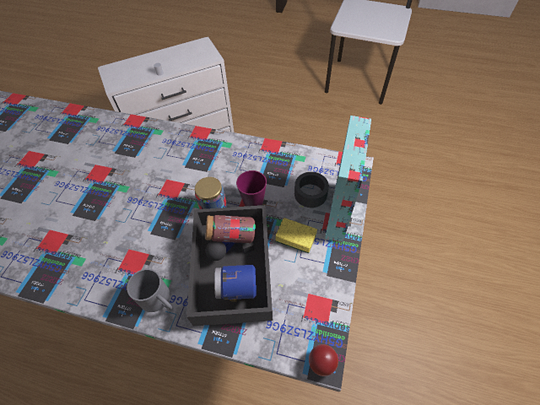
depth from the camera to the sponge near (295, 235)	39 in
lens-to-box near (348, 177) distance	31 in
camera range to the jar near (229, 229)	36 in
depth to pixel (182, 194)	44 in
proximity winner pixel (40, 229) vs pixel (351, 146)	pixel (351, 146)
